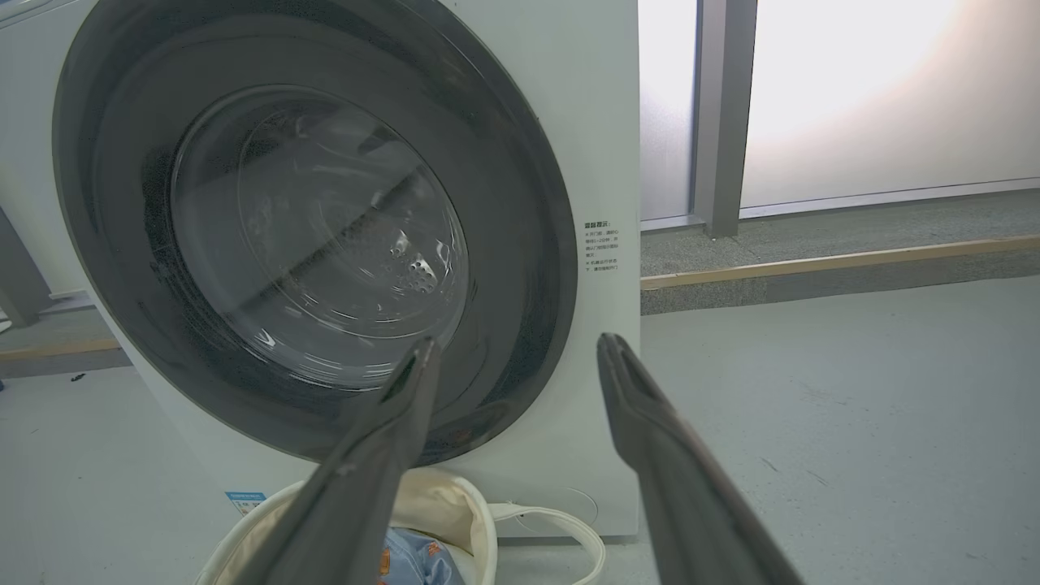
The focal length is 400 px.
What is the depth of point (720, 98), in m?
1.102
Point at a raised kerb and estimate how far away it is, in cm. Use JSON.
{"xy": [813, 264], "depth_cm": 103.1}
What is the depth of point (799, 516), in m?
0.563
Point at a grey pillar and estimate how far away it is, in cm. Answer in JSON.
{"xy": [719, 113], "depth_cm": 111.9}
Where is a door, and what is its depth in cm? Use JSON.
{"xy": [520, 269], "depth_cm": 34.1}
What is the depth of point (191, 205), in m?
0.385
